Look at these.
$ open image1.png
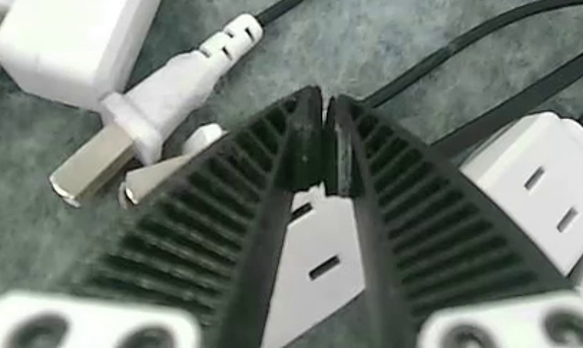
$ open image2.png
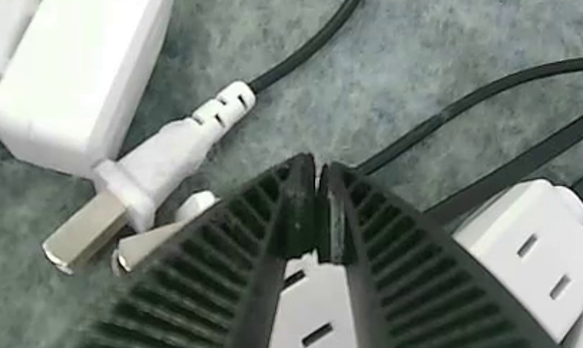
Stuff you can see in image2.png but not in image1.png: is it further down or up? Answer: up
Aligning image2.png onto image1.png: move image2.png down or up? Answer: up
